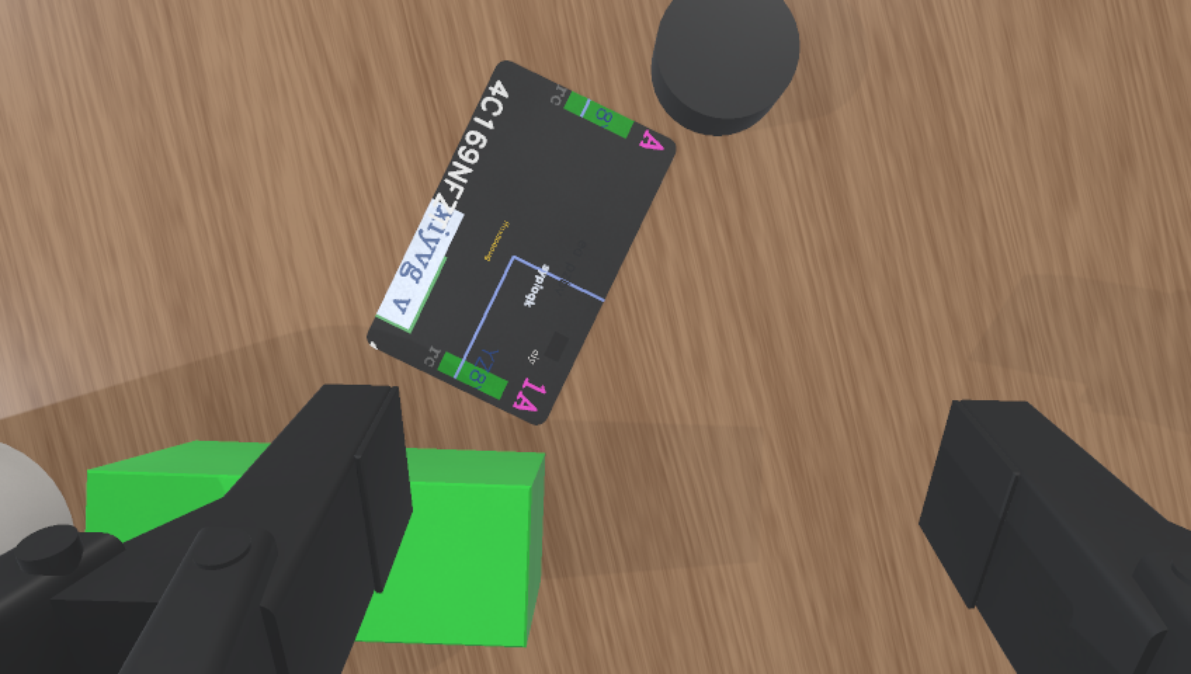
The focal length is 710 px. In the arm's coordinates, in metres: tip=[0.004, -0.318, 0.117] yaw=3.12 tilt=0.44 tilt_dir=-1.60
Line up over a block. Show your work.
Block: pixel (440, 553)
Spot straight below the gripper: (632, 394)
Gap right in the image: about -0.042 m
Gap up in the image: about -0.031 m
Image right, in the arm's axes = (cos(yaw), sin(yaw)) = (cos(3.12), sin(3.12)) = (-1.000, 0.022)
Image up, in the arm's axes = (-sin(yaw), cos(yaw)) = (-0.022, -1.000)
Move = gap right * image right + gap up * image up = -0.042 * (-1.000, 0.022) + (-0.031) * (-0.022, -1.000) = (0.043, 0.030) m
Target = tip + move = (0.004, -0.318) + (0.043, 0.030) = (0.047, -0.288) m
Distance to move = sqrt(0.043^2 + 0.030^2) = 0.052 m
Lined up before the move (within 0.02 m)? 0.052 >= 0.02, so no
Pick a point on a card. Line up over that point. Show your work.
Card: pixel (521, 242)
Spot straight below the gripper: (632, 394)
Gap right in the image: about -0.031 m
Gap up in the image: about 0.041 m
Image right, in the arm's axes = (cos(yaw), sin(yaw)) = (cos(3.12), sin(3.12)) = (-1.000, 0.022)
Image up, in the arm's axes = (-sin(yaw), cos(yaw)) = (-0.022, -1.000)
Move = gap right * image right + gap up * image up = -0.031 * (-1.000, 0.022) + 0.041 * (-0.022, -1.000) = (0.030, -0.042) m
Target = tip + move = (0.004, -0.318) + (0.030, -0.042) = (0.034, -0.360) m
Distance to move = sqrt(0.030^2 + (-0.042)^2) = 0.052 m
Lined up before the move (within 0.02 m)? 0.052 >= 0.02, so no
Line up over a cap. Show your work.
Cap: pixel (724, 62)
Spot straight below the gripper: (632, 394)
Gap right in the image: about 0.020 m
Gap up in the image: about 0.085 m
Image right, in the arm's axes = (cos(yaw), sin(yaw)) = (cos(3.12), sin(3.12)) = (-1.000, 0.022)
Image up, in the arm's axes = (-sin(yaw), cos(yaw)) = (-0.022, -1.000)
Move = gap right * image right + gap up * image up = 0.020 * (-1.000, 0.022) + 0.085 * (-0.022, -1.000) = (-0.022, -0.085) m
Target = tip + move = (0.004, -0.318) + (-0.022, -0.085) = (-0.018, -0.403) m
Distance to move = sqrt((-0.022)^2 + (-0.085)^2) = 0.088 m
Lined up before the move (within 0.02 m)? 0.088 >= 0.02, so no
